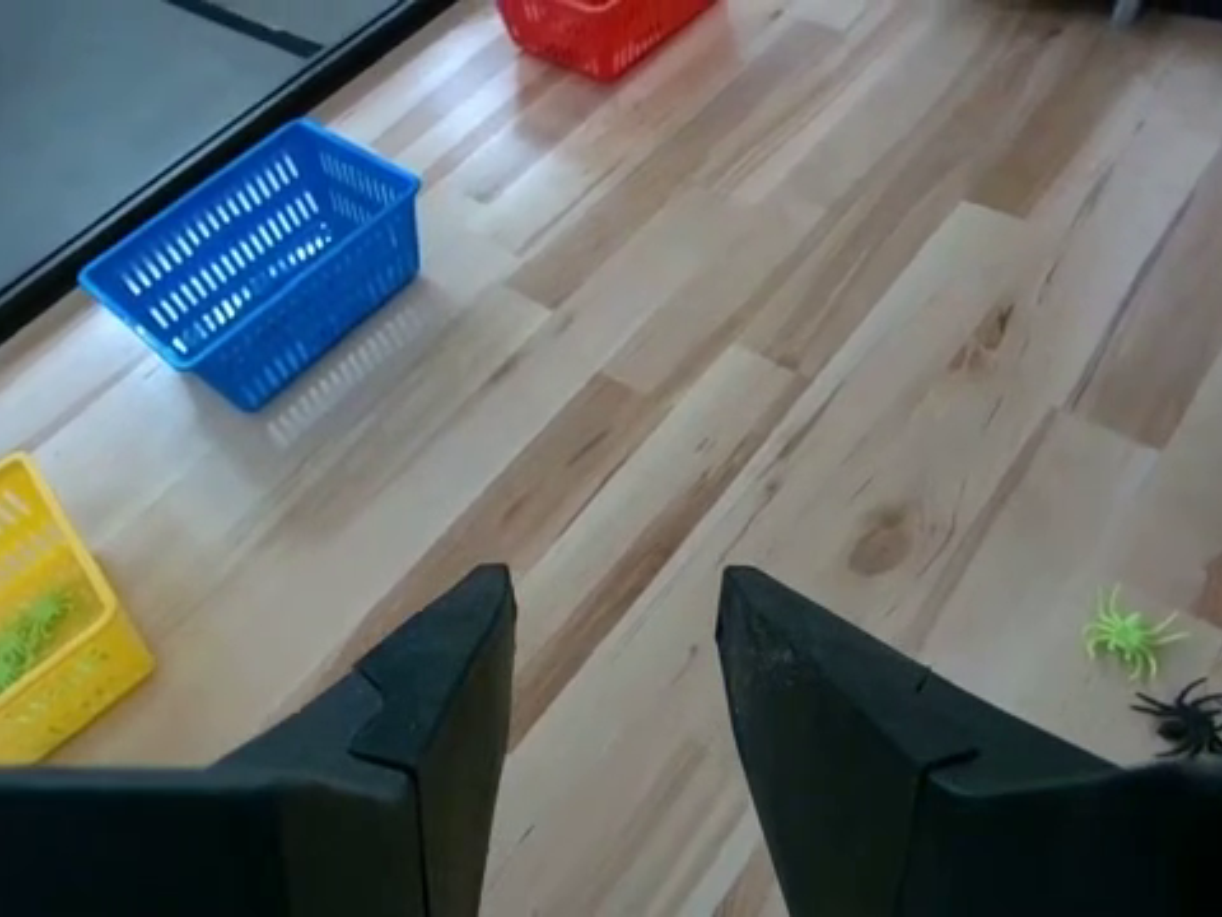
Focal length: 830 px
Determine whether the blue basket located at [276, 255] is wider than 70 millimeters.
Yep
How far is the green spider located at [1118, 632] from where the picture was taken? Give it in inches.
It's about 11.5 inches away.
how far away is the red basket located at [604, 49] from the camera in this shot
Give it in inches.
Roughly 20.2 inches.
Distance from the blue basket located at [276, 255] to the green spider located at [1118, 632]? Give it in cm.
My estimate is 45.6 centimeters.
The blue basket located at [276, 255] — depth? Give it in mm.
Close to 491 millimeters.
